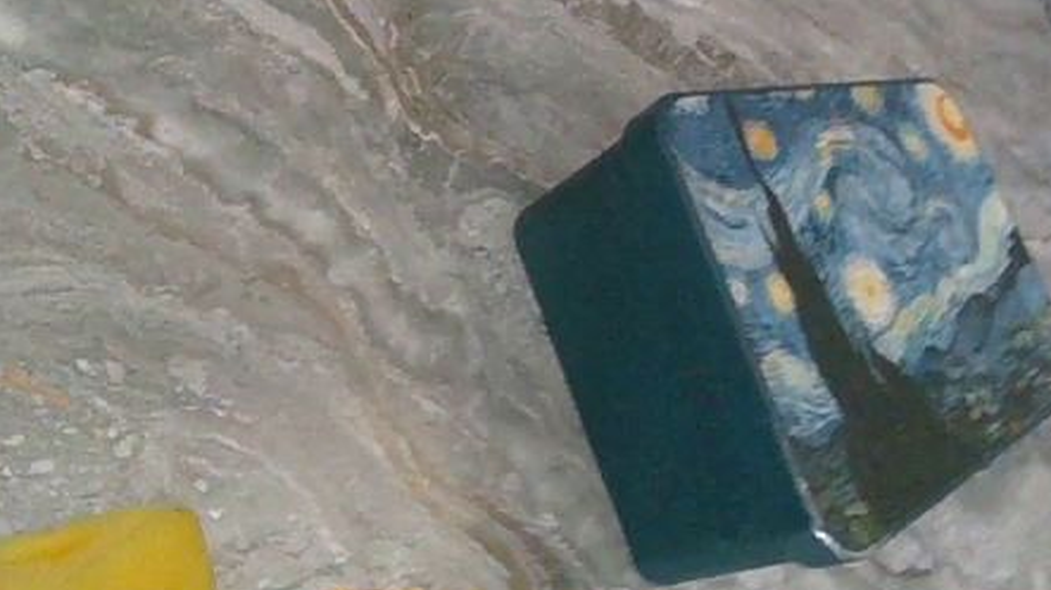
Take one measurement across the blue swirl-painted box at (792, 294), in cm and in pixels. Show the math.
Real size ≈ 12.6 cm
Opposite edges: (717, 94), (885, 539)
Size in pixels = sqrt((885 - 717)^2 + (539 - 94)^2) = 476 px
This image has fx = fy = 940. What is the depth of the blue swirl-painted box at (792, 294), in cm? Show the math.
Distance = focal length * real size / size in pixels = 940 * 12.6 / 476 = 24.9 cm
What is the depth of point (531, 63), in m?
0.332
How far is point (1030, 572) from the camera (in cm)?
40.2
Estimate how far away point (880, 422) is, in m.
0.254
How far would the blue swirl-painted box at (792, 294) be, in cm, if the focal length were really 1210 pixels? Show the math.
Distance = focal length * real size / size in pixels = 1210 * 12.6 / 476 = 32.0 cm
